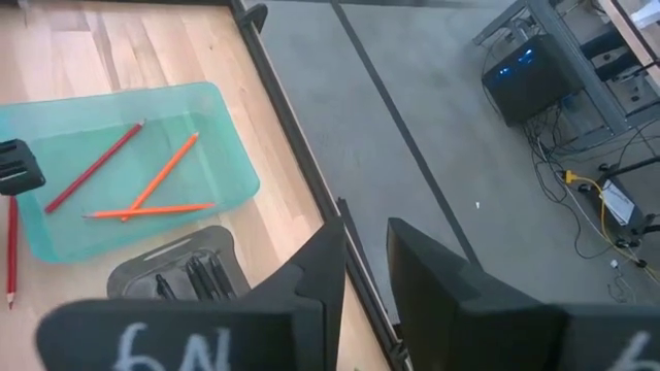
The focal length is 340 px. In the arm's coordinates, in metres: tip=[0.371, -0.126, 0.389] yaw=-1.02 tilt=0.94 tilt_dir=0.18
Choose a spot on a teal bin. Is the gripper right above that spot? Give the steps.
Teal bin: at (62, 232)
Going straight down, the gripper lands at: (203, 329)
Gap right in the image ≈ -0.181 m
Gap up in the image ≈ 0.099 m
Image right, in the arm's axes = (cos(yaw), sin(yaw)) = (cos(-1.02), sin(-1.02)) = (0.523, -0.852)
Image up, in the arm's axes = (-sin(yaw), cos(yaw)) = (0.852, 0.523)
Move = gap right · image right + gap up · image up = -0.181 · (0.523, -0.852) + 0.099 · (0.852, 0.523) = (-0.010, 0.206) m
New position = tip + move = (0.371, -0.126) + (-0.010, 0.206) = (0.361, 0.080) m
Distance to move = √((-0.010)² + 0.206²) = 0.206 m
Lined up (within 0.02 m)? 0.206 ≥ 0.02, so no
